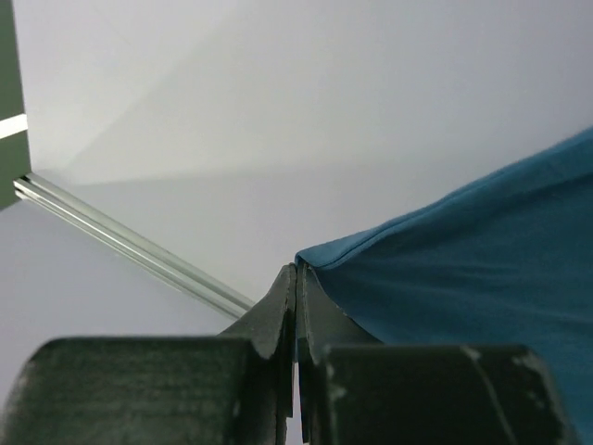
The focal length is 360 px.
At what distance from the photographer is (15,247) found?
1.726 feet

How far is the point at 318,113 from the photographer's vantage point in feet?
1.177

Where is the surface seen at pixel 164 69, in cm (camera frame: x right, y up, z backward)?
(-15.0, 16.9, -39.5)

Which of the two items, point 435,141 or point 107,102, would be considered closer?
point 435,141

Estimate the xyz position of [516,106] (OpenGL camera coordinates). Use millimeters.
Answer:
(177, 97, -296)

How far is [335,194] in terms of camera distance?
40.2 centimetres

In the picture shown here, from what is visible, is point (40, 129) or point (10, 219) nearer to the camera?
point (40, 129)

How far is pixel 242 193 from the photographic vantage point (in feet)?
1.464

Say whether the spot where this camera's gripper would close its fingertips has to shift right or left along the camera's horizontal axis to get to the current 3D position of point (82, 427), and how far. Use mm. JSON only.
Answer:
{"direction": "left", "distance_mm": 16}

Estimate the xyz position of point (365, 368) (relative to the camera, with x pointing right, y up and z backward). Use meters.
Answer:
(0.006, -0.013, -0.032)

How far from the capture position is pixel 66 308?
1.612 feet

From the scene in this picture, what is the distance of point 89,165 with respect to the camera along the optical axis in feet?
1.692

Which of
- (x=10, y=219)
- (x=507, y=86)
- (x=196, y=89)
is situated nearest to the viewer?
(x=507, y=86)

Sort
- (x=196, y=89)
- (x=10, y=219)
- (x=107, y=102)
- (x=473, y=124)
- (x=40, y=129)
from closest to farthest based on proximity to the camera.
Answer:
(x=473, y=124), (x=196, y=89), (x=107, y=102), (x=40, y=129), (x=10, y=219)

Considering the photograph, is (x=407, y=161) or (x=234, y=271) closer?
(x=407, y=161)

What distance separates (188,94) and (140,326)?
31.9 centimetres

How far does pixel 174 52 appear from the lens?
14.99 inches

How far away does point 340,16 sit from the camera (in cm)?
31.0

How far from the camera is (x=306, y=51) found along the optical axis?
1.095 ft

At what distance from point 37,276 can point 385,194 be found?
1.610 ft

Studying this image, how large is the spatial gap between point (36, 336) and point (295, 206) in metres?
0.373

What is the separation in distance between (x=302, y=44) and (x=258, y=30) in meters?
0.045

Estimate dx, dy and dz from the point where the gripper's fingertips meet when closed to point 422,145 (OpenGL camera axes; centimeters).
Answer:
(11.5, 9.3, -19.2)

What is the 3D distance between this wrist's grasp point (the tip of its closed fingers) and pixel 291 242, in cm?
31.4

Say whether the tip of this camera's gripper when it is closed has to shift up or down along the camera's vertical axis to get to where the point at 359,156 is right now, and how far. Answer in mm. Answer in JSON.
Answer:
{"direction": "up", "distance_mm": 87}

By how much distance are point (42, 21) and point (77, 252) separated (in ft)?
1.010

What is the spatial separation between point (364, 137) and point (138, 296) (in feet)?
1.294
